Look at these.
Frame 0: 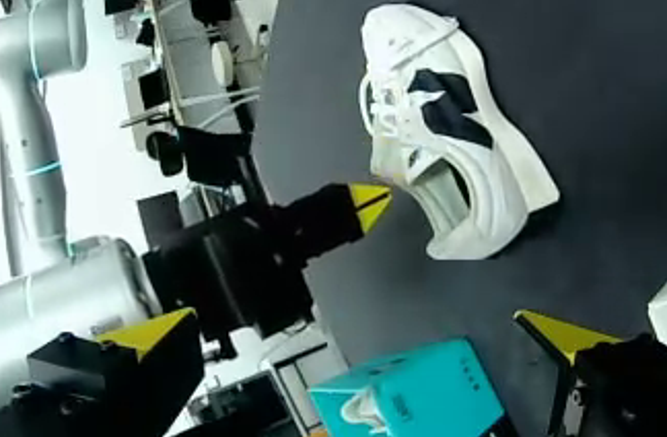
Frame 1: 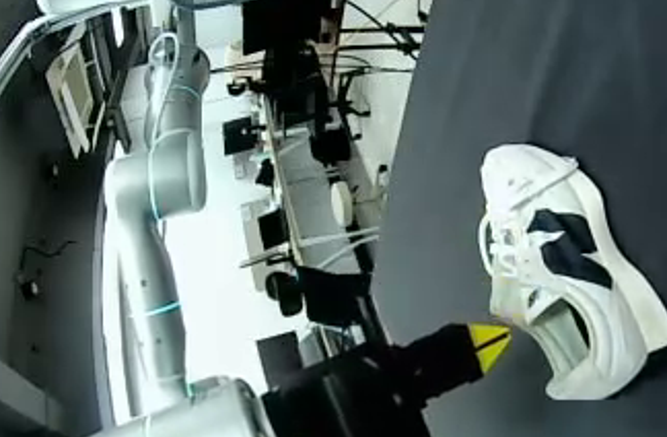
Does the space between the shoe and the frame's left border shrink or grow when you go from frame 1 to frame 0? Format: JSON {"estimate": "shrink"}
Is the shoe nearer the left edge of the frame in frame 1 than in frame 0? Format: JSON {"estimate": "no"}
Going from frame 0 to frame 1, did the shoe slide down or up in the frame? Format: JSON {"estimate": "down"}
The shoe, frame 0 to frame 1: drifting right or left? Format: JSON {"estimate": "right"}
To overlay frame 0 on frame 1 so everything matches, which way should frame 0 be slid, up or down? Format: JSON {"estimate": "down"}
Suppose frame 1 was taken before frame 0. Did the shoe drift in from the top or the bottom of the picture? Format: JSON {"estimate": "the bottom"}
